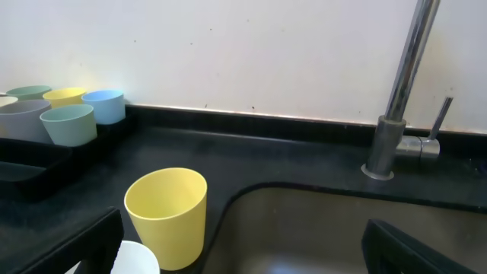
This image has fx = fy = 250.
If a cloth were dragged sideways across the view toward the left, which would be the final one it met, the faucet or the yellow cup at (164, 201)?
Answer: the yellow cup
If the camera rolled a full turn around its lens axis, which side of the image would the yellow cup be on, left or right?
Answer: left
